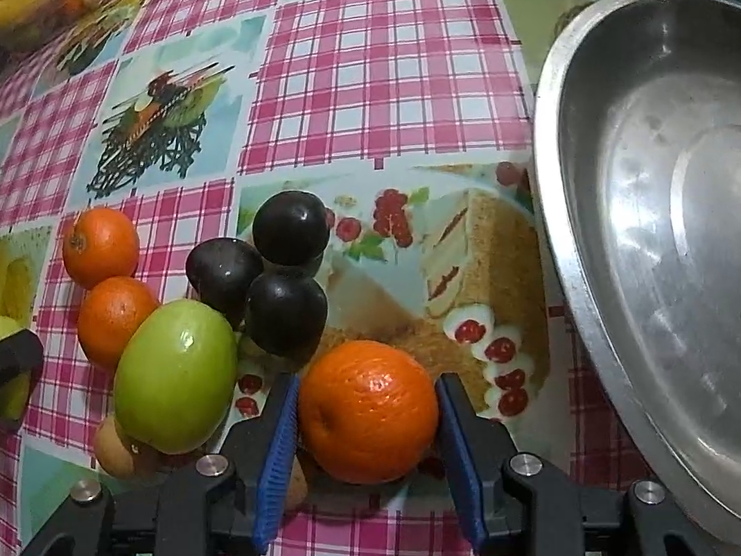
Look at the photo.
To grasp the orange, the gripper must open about 3.6cm.
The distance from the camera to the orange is 9.6cm.
